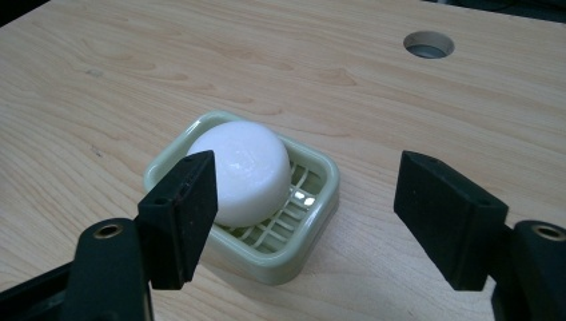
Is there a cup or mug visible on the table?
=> No, there isn't one.
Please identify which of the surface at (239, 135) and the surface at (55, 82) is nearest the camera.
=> the surface at (239, 135)
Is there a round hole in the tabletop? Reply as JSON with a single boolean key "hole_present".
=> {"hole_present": true}
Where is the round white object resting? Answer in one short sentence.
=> It is resting in the pale green slatted dish.
